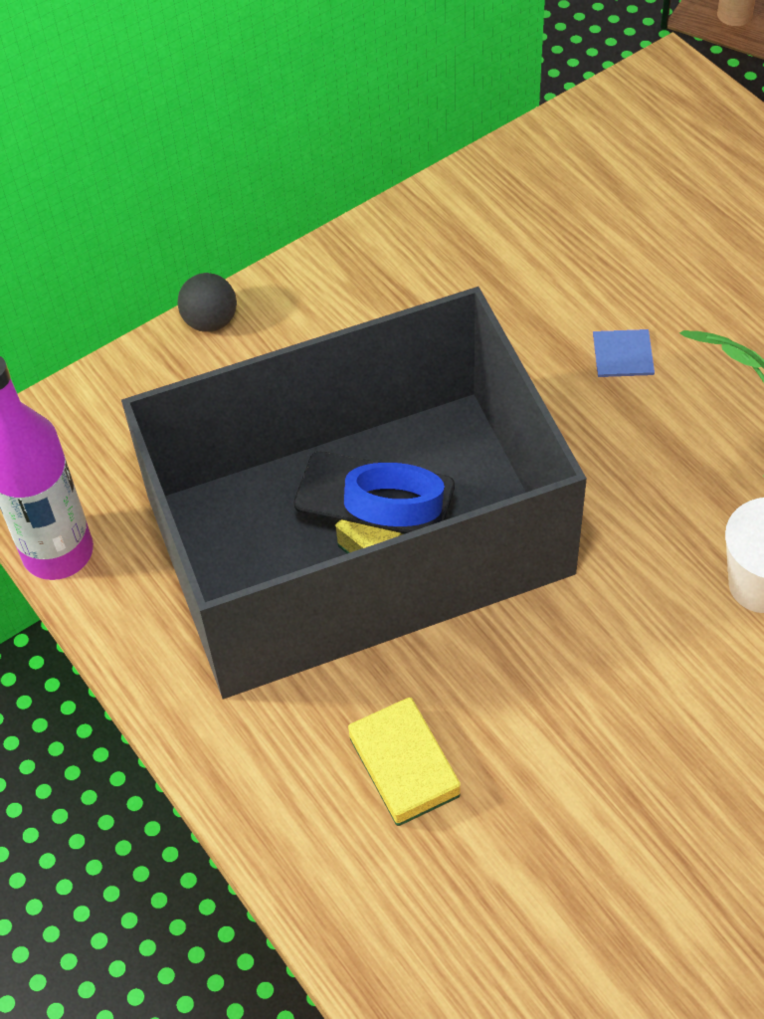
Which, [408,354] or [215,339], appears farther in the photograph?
[215,339]

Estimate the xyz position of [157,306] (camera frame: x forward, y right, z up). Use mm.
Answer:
(2315, -315, 284)

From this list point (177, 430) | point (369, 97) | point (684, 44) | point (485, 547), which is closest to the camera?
point (485, 547)

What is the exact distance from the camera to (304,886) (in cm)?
150.9

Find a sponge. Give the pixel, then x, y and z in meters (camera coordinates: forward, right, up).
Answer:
[404,761], at (1.544, 0.021, -0.236)

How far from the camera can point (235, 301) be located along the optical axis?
1860mm

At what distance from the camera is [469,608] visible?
1658 millimetres

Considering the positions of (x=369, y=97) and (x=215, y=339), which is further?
(x=369, y=97)

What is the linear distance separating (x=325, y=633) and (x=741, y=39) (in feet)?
7.28

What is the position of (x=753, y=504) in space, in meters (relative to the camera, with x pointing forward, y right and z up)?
(1.621, 0.365, 0.005)

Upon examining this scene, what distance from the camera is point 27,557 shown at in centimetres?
168.1

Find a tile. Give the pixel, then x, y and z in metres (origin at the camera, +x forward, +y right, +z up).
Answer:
(623, 353), at (1.839, 0.269, 0.173)

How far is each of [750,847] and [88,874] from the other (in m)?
1.21

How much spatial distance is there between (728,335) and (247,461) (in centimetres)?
56.0

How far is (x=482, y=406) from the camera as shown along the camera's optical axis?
70.74 inches

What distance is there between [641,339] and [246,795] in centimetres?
68.5

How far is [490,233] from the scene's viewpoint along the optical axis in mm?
1955

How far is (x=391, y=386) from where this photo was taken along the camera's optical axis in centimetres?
175.1

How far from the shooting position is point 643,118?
2.05m
